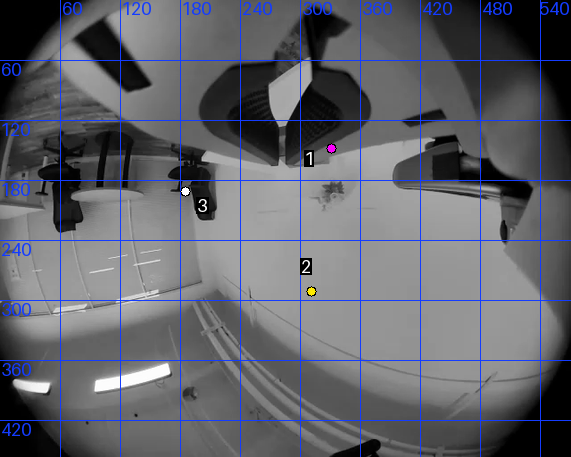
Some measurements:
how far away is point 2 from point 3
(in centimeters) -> 254 cm.
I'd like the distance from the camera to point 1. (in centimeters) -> 6 cm.
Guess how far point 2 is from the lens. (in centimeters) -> 92 cm.
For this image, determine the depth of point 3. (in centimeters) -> 209 cm.
